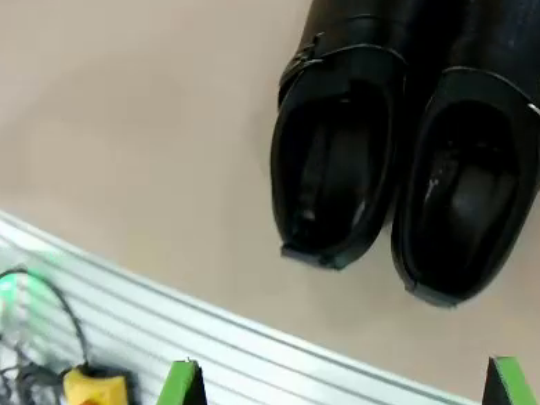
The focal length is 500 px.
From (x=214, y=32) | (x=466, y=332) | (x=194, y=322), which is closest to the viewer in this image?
(x=466, y=332)

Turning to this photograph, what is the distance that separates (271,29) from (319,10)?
8.0 cm

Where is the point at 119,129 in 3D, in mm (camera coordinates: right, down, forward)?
(-128, -63, 411)

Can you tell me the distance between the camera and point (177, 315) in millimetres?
584

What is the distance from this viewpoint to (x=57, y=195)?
17.66 inches

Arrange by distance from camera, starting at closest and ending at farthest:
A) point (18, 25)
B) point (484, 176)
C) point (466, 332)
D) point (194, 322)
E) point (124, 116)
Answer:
point (484, 176) < point (466, 332) < point (124, 116) < point (18, 25) < point (194, 322)

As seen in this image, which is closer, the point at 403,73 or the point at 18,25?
the point at 403,73

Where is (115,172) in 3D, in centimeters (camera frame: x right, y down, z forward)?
(-13.3, -2.7, 41.9)

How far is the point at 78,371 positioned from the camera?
1.996 ft

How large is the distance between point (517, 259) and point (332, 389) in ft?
0.956

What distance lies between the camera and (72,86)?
0.425 metres

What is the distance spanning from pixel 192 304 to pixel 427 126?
415 millimetres

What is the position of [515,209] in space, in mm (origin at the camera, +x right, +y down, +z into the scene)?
(123, 2, 230)

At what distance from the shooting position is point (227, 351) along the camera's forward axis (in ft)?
1.858

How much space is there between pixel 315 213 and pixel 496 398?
0.537 ft

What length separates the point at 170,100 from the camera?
1.276 ft

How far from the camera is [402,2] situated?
25.3 cm

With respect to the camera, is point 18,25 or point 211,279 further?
point 18,25

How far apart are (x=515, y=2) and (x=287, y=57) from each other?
16.6 centimetres

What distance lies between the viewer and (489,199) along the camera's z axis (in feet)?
0.764

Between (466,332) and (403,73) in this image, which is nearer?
(403,73)

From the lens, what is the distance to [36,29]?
435 mm

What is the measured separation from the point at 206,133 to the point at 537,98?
0.241m
